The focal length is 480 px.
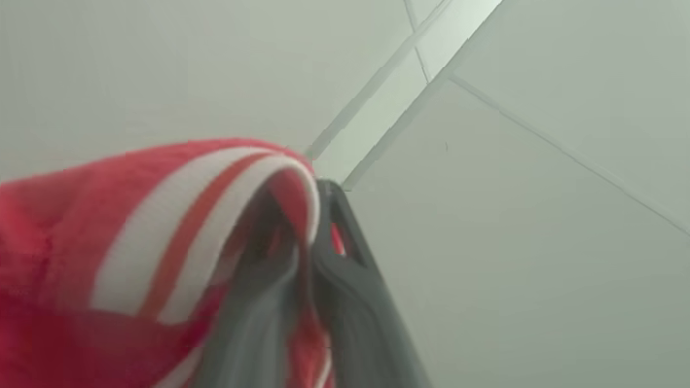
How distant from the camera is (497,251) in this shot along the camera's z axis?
83.8cm

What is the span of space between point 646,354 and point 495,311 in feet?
0.707

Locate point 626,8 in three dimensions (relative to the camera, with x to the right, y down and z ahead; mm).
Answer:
(548, -364, 937)

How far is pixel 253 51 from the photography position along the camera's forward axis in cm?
79.3

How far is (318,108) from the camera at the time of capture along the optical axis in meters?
0.990

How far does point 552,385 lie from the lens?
75.8 centimetres

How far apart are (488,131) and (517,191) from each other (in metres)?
0.121

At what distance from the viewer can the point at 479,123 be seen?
904 mm

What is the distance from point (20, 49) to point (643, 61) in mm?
1019

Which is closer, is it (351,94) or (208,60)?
(208,60)

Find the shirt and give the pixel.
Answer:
(11, 272)

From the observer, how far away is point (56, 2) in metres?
0.555

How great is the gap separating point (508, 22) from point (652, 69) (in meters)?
0.276

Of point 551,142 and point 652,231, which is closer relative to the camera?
point 652,231

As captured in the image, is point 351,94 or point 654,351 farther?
point 351,94

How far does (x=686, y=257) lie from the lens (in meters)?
0.767

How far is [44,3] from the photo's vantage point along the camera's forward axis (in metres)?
0.546

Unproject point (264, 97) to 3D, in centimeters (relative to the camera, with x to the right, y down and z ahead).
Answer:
(-15.2, -18.1, 87.9)
